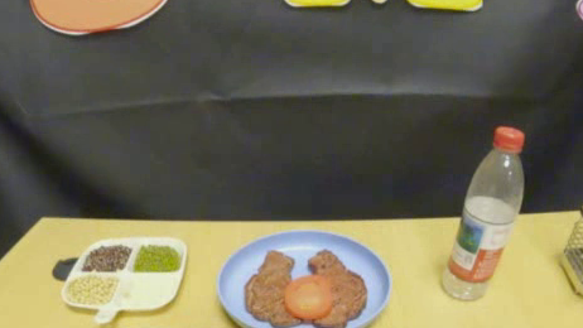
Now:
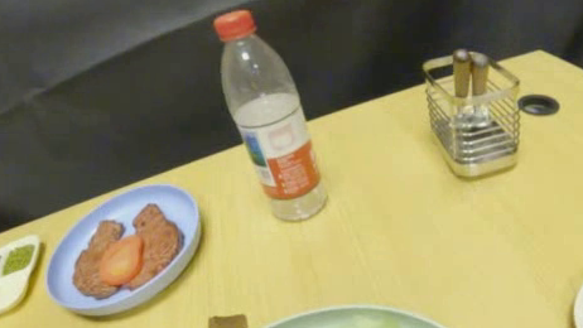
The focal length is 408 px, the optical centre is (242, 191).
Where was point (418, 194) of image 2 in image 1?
[547, 298]
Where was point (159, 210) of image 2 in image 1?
[337, 258]
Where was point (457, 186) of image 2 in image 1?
[575, 300]
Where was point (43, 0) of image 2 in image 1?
[257, 13]
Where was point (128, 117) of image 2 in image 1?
[292, 156]
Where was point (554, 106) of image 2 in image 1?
out of view
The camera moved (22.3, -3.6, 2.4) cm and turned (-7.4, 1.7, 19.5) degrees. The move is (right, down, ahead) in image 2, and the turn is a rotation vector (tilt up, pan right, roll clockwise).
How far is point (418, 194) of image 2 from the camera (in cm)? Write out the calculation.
Same point in image 1: (547, 298)
Lens distortion: too large to triangulate
Depth by eye ~ 39.3 cm
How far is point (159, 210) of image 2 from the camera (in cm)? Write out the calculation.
Same point in image 1: (337, 258)
Lens distortion: too large to triangulate
Depth by eye ~ 49.9 cm
